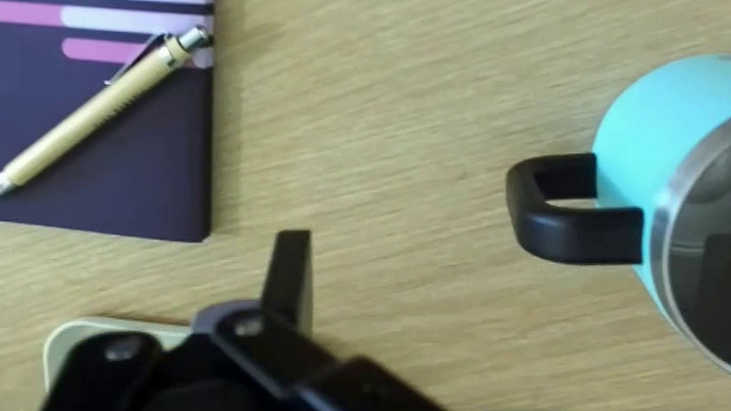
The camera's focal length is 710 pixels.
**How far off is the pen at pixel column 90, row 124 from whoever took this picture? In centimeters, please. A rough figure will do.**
32

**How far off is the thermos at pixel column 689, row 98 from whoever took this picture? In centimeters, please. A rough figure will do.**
23

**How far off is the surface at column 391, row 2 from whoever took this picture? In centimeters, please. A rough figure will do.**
30

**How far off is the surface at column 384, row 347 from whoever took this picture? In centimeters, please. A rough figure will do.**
35

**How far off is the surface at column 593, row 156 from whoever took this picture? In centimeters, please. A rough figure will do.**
29

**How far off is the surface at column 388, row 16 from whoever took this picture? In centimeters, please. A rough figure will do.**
30

